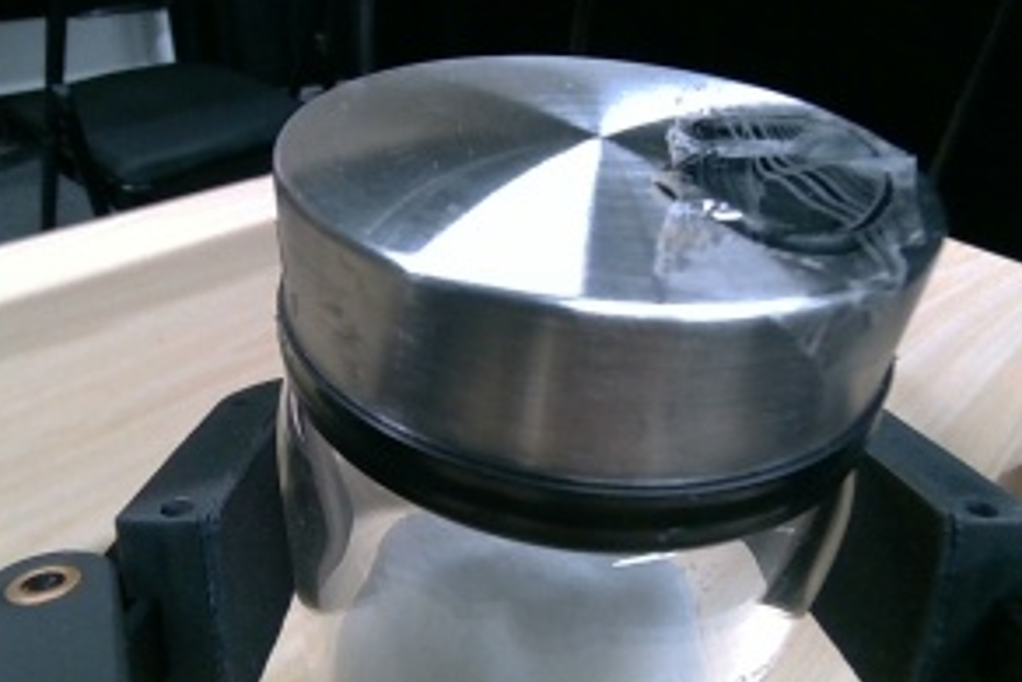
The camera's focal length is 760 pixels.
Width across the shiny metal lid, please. 48 mm
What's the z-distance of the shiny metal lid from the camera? 54 mm
